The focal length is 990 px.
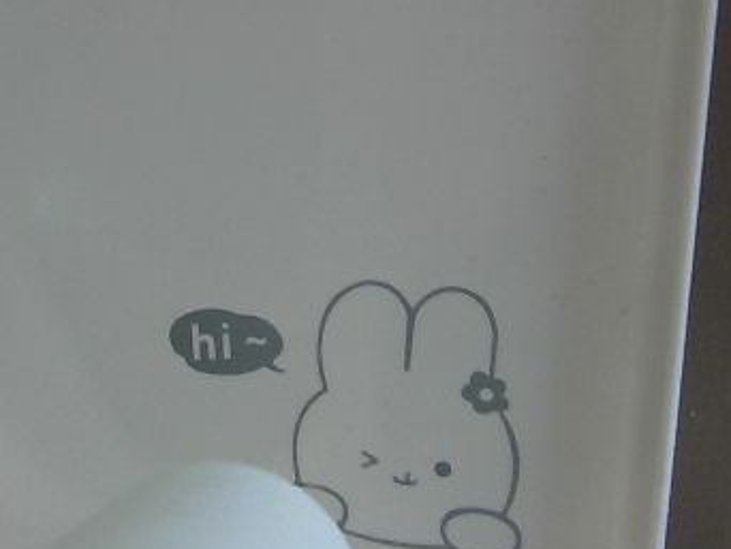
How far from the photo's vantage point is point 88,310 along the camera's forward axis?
24.7 centimetres

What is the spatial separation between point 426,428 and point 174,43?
0.366ft

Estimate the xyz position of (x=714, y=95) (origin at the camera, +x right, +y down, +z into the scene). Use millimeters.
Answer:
(79, -41, 227)

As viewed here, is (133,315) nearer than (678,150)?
No

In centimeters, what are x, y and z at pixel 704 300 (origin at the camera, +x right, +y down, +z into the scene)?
(7.6, 0.5, 23.1)

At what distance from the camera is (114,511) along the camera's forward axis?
0.739ft

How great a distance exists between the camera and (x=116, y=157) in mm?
242

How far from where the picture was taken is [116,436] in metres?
0.248

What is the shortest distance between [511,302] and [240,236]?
2.62 inches

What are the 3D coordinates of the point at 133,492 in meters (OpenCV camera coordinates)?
(-0.055, 0.052, 0.237)

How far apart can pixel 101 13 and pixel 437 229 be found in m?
0.099

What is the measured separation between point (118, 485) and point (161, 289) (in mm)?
51

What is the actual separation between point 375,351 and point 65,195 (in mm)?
87

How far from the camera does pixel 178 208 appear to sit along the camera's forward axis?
24.1cm

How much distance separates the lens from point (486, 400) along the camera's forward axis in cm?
23.7

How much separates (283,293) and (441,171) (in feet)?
0.158

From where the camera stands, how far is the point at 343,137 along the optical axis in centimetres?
23.5

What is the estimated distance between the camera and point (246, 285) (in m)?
0.241

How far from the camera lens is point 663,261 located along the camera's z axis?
229 mm
